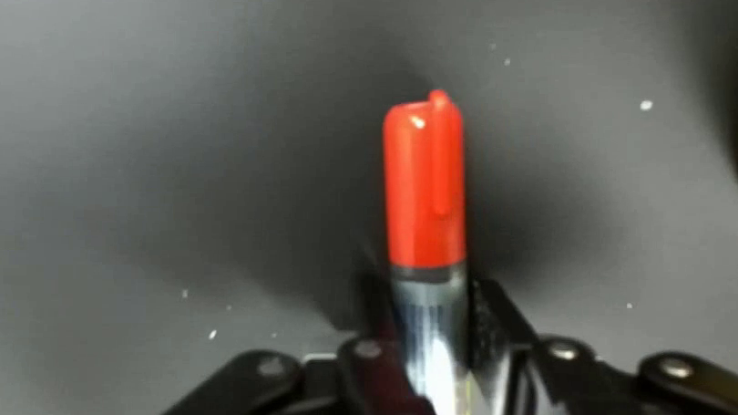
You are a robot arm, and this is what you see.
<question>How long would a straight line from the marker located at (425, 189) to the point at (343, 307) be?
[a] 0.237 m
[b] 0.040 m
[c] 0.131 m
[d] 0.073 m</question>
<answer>[b] 0.040 m</answer>
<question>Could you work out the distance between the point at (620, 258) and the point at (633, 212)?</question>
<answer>0.012 m.</answer>
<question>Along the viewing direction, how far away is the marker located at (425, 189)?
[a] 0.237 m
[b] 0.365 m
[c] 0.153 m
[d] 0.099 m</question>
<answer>[c] 0.153 m</answer>
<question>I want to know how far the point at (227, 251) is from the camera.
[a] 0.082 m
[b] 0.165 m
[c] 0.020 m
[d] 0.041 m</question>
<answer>[b] 0.165 m</answer>
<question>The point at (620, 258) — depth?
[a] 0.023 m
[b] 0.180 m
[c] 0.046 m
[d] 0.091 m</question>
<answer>[b] 0.180 m</answer>
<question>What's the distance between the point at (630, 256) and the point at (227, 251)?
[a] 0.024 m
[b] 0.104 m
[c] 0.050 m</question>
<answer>[b] 0.104 m</answer>
